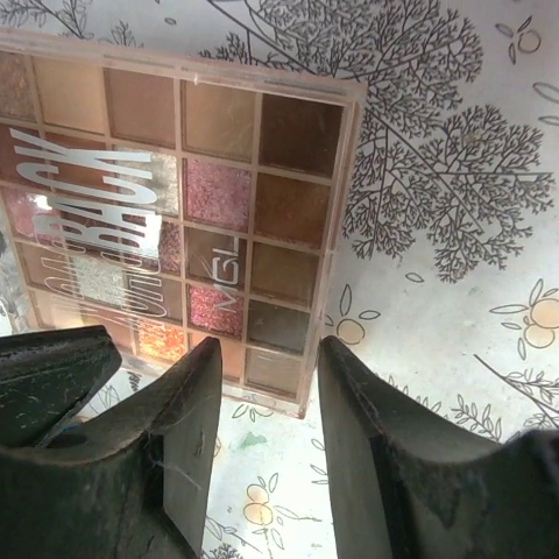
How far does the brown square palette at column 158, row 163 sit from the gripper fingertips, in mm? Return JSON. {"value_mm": 60}
